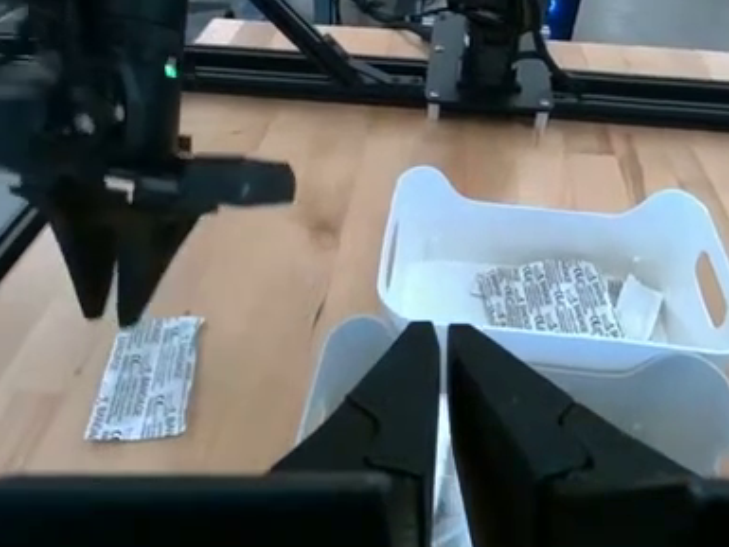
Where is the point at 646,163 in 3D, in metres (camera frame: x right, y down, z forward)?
(0.260, -0.101, 0.550)

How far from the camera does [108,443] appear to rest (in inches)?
13.94

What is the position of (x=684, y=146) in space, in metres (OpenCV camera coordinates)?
(0.308, -0.122, 0.571)

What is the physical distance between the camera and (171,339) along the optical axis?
1.333 feet

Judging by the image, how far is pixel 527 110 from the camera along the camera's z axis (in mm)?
585

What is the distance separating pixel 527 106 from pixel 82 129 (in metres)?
0.435

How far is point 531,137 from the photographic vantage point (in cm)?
58.3

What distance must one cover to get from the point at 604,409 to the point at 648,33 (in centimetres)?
294.0

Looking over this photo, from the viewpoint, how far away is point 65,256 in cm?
33.0

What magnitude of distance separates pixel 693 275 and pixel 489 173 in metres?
0.219

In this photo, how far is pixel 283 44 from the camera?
0.696 m

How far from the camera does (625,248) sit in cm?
41.9

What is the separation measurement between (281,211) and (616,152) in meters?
0.317

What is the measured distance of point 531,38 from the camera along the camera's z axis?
599 mm

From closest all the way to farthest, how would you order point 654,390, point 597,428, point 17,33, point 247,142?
point 597,428
point 17,33
point 654,390
point 247,142

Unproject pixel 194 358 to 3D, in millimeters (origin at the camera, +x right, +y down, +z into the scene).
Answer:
(-106, 53, 392)

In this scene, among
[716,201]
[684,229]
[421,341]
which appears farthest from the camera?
[716,201]

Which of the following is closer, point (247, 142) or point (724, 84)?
point (247, 142)

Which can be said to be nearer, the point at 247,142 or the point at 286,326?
the point at 286,326

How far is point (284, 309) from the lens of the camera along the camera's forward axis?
0.425 metres

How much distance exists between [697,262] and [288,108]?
41.3cm

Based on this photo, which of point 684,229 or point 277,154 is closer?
point 684,229

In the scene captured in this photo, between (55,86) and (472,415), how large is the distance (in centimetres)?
23.7
